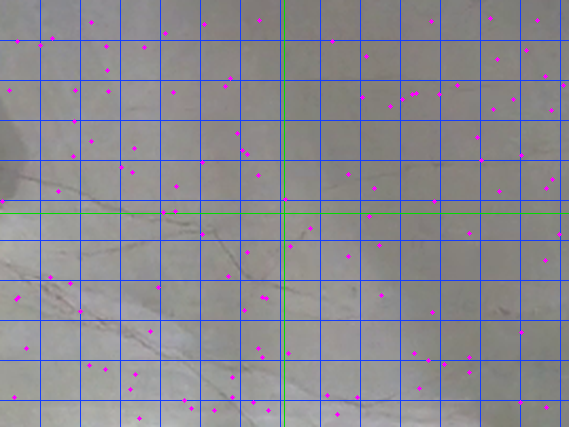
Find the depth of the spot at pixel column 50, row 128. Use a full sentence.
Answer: The distance between the lens and the spot at pixel column 50, row 128 is 8.7 in.
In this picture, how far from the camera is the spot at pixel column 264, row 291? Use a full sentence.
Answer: Along the camera's viewing axis, the spot at pixel column 264, row 291 is 8.9 in out.
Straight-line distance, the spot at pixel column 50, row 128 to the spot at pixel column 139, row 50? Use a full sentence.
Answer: The direct distance between the spot at pixel column 50, row 128 and the spot at pixel column 139, row 50 works out to 1.3 in.
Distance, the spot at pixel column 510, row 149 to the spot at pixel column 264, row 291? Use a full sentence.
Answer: The 3D distance between the spot at pixel column 510, row 149 and the spot at pixel column 264, row 291 comes to 2.9 in.
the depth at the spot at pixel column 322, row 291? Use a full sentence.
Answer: The spot at pixel column 322, row 291 appears at a camera distance of 8.8 in.
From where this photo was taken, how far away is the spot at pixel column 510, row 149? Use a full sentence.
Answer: The camera depth at the spot at pixel column 510, row 149 is 8.4 in.
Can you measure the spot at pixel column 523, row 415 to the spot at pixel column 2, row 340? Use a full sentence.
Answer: The estimated distance from the spot at pixel column 2, row 340 to the spot at pixel column 523, row 415 is 5.7 in.
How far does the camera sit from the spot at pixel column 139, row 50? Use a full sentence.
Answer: The spot at pixel column 139, row 50 is at a depth of 8.5 in.
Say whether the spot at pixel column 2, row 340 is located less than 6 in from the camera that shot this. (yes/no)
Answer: no
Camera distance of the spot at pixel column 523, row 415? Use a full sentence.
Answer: The depth of the spot at pixel column 523, row 415 is 8.9 in.
